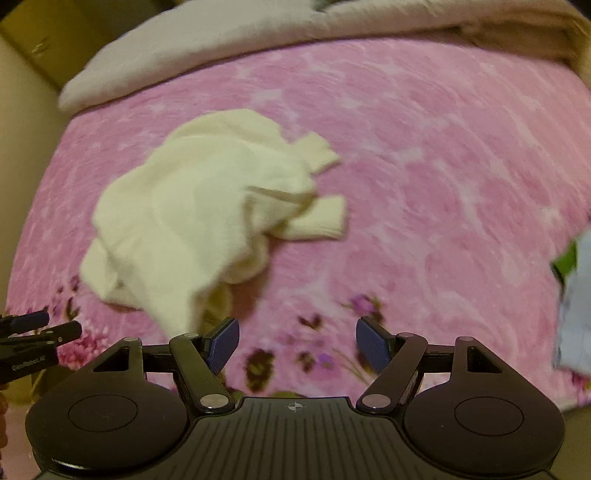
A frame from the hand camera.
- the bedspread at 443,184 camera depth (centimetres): 38.4
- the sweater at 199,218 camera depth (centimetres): 38.2
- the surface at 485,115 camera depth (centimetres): 40.7
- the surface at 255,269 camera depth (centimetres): 37.7
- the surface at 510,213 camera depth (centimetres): 33.8
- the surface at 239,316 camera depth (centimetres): 38.4
